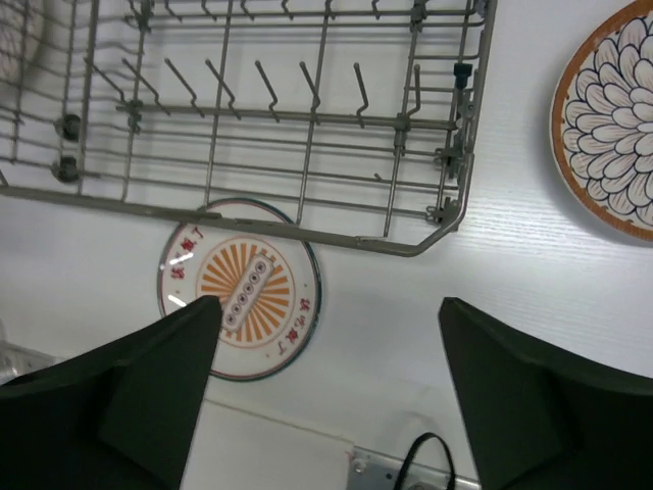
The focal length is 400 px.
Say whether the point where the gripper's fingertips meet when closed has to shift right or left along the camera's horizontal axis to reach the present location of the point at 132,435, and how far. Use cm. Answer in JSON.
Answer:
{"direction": "left", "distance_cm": 4.1}

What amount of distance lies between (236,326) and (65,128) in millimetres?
344

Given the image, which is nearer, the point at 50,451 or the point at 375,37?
the point at 50,451

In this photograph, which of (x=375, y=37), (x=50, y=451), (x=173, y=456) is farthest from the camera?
(x=375, y=37)

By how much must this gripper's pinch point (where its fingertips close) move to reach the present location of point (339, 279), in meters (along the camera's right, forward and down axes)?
(0.008, 0.271, 0.009)

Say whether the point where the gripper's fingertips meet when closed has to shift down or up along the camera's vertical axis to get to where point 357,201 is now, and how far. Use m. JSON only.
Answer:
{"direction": "up", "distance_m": 0.071}

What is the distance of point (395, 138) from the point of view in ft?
1.270

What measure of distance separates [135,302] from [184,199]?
0.476ft

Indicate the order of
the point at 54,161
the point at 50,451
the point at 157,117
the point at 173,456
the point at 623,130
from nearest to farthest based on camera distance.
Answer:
1. the point at 50,451
2. the point at 173,456
3. the point at 623,130
4. the point at 157,117
5. the point at 54,161

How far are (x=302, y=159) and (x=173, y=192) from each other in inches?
6.57

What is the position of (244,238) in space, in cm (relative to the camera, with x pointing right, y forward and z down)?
(-10.0, 44.9, -1.3)

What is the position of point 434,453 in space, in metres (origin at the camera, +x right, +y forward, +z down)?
(0.099, 0.394, 0.202)

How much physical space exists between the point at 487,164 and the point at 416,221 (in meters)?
0.084

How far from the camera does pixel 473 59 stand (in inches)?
14.47

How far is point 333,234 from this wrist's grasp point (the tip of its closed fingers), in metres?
0.268

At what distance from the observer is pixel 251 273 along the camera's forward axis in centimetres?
44.6

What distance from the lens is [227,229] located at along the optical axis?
1.465 ft

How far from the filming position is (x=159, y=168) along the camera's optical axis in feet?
1.572

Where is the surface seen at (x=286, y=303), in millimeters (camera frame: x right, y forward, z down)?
(-52, 435, 58)

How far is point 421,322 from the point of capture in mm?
397

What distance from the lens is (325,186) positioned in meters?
0.421

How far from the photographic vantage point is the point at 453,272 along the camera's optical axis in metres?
0.388

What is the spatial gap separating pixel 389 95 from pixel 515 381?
1.169 feet

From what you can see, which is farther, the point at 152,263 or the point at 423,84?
the point at 152,263

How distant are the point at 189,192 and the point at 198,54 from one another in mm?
156

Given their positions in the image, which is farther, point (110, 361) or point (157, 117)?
point (157, 117)

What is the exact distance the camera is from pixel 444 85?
1.239 ft
